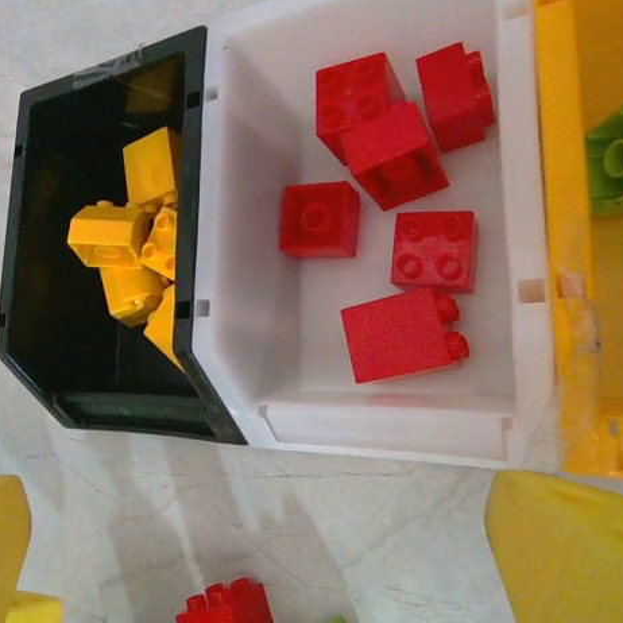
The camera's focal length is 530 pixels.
Q: Starting from the middle of the photo, should the arm slide left or right to avoid the yellow lego @ (108, 232)? Answer in JSON.
A: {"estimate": "right"}
Q: To line up the gripper with the yellow lego @ (108, 232), which way, right or left, should the gripper be moved in the camera's view? Answer in JSON.
A: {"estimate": "left"}
Q: Stitching this image onto the left end of a panorama, would the yellow brick @ (159, 248) sit nearer the stitch line than the far edge? Answer in JSON.
A: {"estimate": "no"}
